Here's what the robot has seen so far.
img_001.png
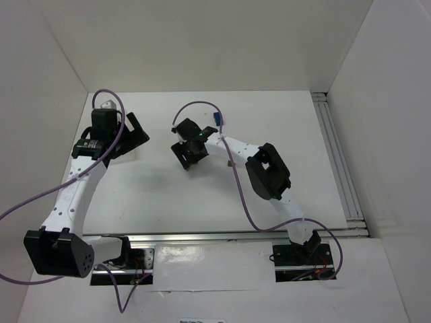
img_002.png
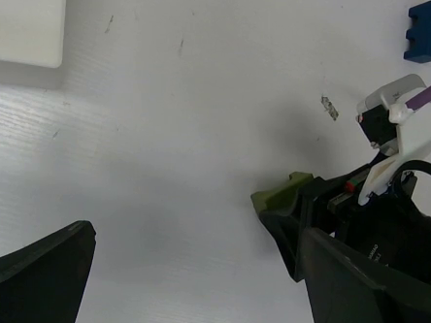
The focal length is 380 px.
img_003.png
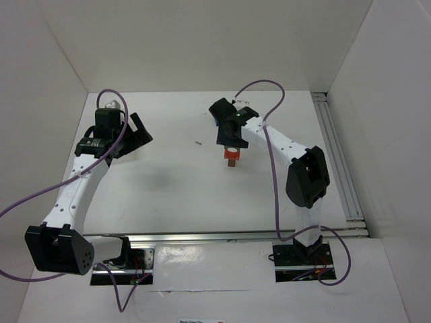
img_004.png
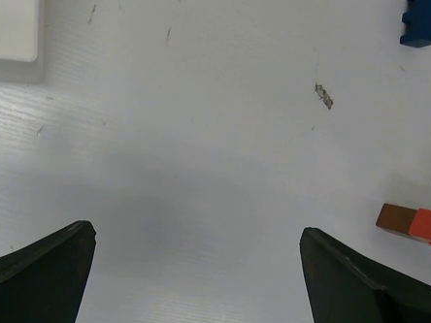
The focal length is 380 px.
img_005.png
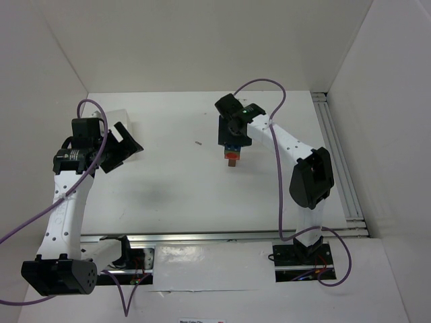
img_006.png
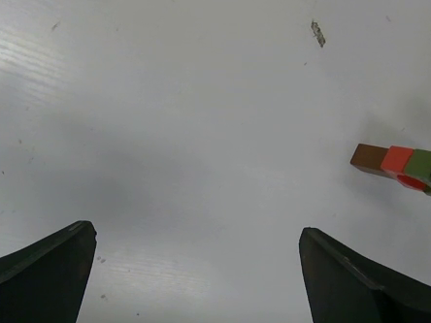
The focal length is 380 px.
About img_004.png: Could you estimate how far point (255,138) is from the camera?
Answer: about 38.0cm
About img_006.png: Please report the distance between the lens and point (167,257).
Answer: about 39.9cm
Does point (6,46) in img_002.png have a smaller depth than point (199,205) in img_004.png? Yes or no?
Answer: yes
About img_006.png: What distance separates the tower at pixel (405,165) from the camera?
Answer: about 42.1cm
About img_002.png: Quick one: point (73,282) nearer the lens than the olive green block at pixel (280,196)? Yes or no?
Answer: yes
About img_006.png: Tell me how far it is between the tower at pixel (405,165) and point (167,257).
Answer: about 27.8cm
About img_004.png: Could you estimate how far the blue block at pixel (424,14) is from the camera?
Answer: about 42.0cm
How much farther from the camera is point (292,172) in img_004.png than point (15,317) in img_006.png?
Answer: 31.2cm
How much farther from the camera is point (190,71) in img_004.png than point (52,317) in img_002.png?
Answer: 23.9cm
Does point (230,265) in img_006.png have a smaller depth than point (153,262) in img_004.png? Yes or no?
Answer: no
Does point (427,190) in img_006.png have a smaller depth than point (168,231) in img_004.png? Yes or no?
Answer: no
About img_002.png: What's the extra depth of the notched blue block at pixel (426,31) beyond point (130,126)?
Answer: about 9.7cm
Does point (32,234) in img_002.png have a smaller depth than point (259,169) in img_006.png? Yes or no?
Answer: yes
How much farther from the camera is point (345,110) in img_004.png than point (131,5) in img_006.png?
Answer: 8.3cm
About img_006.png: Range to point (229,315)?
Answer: about 45.5cm
